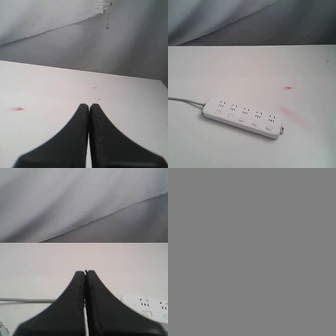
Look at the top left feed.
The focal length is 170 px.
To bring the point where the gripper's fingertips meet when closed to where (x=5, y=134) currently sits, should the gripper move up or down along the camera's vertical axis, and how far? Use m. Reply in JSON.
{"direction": "down", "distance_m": 0.075}

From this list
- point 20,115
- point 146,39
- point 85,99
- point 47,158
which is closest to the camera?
point 47,158

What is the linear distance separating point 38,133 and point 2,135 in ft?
0.23

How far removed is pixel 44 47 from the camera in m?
0.77

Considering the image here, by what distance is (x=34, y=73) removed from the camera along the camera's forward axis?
0.61m

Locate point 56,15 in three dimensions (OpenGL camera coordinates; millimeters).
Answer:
(-113, 279, -697)

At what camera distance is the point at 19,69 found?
2.062 feet

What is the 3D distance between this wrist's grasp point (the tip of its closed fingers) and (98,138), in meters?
0.05

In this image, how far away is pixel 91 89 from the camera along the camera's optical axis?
564 millimetres

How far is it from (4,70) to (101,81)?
34.3 centimetres

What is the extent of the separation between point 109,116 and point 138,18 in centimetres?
46.3

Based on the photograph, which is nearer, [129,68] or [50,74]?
[50,74]

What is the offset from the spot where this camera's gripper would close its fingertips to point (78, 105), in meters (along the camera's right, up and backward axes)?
(-0.019, -0.030, -0.361)

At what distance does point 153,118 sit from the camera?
1.562ft

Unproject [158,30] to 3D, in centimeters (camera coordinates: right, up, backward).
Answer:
(32.0, 22.7, -73.0)

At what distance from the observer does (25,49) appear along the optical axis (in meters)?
0.78

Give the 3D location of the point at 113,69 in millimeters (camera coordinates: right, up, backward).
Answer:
(143, 72, -829)

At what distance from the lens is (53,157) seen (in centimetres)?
5.8

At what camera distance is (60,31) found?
0.73m

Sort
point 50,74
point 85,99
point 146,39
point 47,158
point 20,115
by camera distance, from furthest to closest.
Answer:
point 146,39 → point 50,74 → point 85,99 → point 20,115 → point 47,158

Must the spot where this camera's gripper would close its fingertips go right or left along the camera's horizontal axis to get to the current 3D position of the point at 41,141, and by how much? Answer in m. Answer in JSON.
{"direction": "left", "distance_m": 0.090}

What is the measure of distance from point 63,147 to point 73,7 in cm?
69.7

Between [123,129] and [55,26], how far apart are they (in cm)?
51.0

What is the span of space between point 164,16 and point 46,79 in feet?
1.76

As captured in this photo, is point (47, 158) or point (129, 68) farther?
point (129, 68)

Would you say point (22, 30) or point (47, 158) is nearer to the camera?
point (47, 158)

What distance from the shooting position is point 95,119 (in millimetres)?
93
